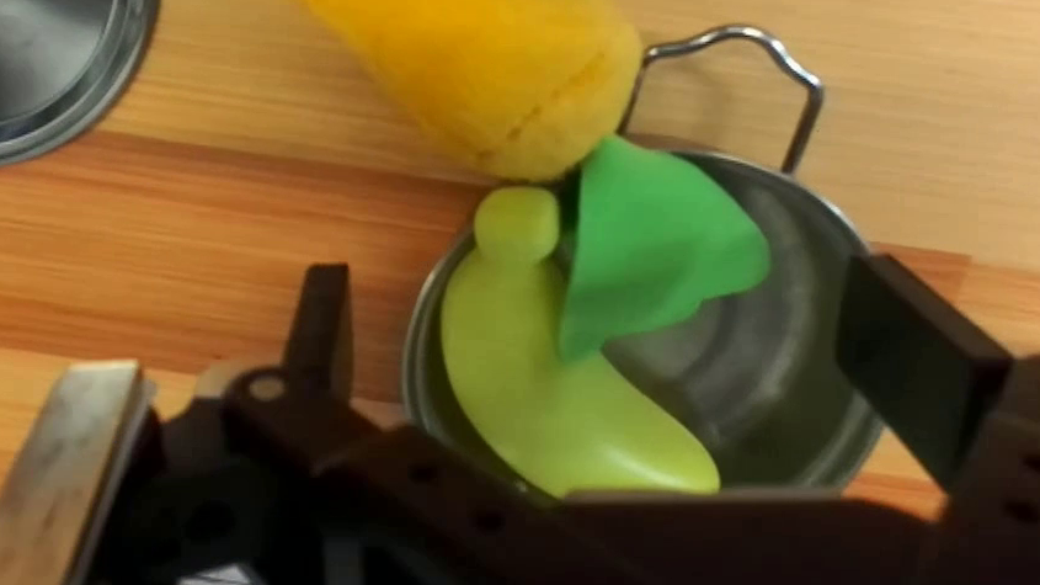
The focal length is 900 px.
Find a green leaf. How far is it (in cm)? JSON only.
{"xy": [656, 240], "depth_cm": 17.6}
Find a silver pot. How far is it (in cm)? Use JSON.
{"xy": [768, 363], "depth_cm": 20.6}
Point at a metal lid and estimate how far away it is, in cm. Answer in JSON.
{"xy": [40, 32], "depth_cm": 19.9}
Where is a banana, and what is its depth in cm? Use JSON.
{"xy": [539, 389], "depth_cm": 18.4}
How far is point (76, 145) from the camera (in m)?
0.21
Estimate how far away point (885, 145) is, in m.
0.20
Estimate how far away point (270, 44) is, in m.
0.20
